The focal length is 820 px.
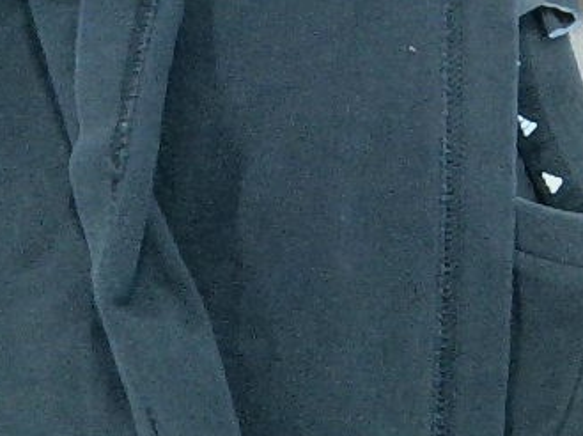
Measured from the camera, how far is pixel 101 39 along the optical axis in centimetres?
23.1

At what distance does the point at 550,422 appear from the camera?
239 millimetres

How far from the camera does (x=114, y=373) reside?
0.24m

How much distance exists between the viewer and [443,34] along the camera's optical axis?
23.8 centimetres

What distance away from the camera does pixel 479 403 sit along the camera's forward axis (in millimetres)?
234

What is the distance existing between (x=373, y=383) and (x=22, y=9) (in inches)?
5.99

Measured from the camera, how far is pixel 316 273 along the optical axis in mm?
238

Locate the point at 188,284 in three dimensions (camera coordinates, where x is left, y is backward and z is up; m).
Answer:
(0.029, -0.235, -0.019)

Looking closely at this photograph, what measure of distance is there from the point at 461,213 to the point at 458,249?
10 mm

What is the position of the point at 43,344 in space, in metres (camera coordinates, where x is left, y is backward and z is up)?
(0.074, -0.246, -0.038)

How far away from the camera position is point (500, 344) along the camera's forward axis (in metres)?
0.23

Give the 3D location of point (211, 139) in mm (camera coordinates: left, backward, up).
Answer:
(23, -241, 23)

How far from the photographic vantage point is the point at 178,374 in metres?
0.23

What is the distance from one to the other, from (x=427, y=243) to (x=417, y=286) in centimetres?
1.3

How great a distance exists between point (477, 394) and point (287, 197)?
0.08 meters

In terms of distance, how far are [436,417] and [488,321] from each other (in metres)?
0.03

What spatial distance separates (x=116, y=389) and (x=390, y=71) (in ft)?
0.41

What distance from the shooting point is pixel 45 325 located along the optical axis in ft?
0.81
